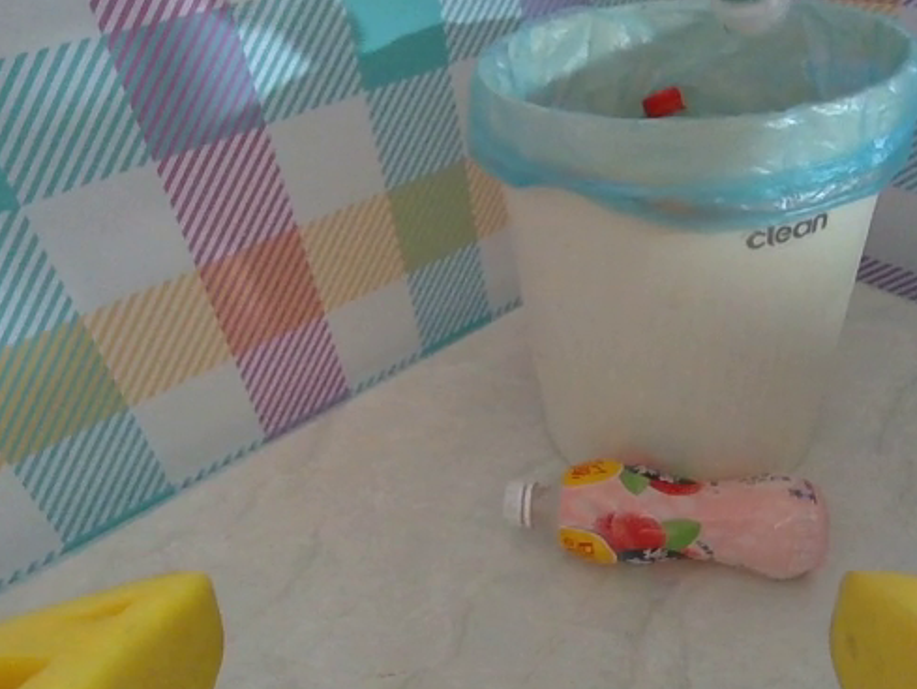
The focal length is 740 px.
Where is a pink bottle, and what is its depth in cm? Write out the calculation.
Position in the image: (619, 513)
Edge pixels: (505, 503), (826, 531)
Span in pixels = √((826 - 505)² + (531 - 503)²) = 322 px
True span ≈ 20.7 cm
Depth = focal length · true span / span in pixels = 740 · 20.7 / 322 = 47.6 cm
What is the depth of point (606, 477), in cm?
48.6
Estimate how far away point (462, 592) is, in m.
0.50
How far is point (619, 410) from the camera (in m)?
0.51
